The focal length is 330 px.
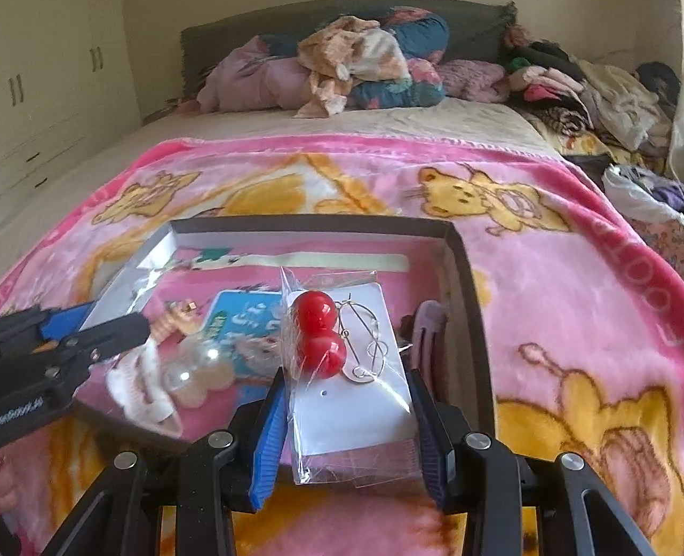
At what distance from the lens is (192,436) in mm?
172

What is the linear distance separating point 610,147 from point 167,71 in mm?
2978

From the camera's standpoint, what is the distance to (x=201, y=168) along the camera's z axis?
0.570m

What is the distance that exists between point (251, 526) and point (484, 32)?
2.092m

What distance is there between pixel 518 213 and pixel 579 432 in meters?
0.303

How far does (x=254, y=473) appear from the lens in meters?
0.066

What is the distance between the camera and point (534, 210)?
1.271ft

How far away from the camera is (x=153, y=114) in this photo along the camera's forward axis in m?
2.235

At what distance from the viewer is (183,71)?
181.6cm

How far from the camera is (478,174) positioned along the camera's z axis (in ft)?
1.582

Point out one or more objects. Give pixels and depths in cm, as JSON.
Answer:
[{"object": "red-ball earrings", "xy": [319, 332], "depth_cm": 11.0}]

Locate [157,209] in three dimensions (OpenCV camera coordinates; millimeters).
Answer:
(-295, -113, 457)

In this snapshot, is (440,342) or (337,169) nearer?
(440,342)

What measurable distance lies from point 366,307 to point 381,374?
0.032 meters

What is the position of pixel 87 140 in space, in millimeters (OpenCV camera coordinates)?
(-1988, -1109, 1814)

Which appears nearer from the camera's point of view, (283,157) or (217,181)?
(217,181)

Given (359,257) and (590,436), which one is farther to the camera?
(359,257)

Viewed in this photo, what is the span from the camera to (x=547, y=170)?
0.475 m
